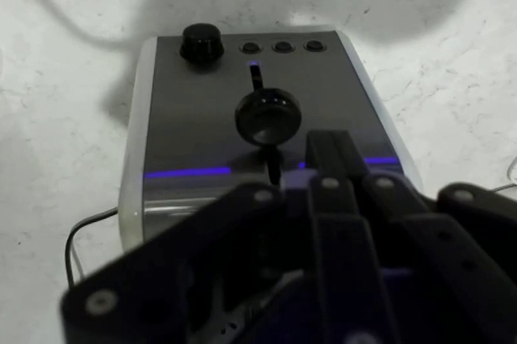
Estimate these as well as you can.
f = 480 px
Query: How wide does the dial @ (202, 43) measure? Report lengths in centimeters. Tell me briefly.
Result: Something like 2.7 centimeters.
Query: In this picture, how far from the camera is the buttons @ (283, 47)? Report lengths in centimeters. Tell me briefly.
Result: About 32.5 centimeters.
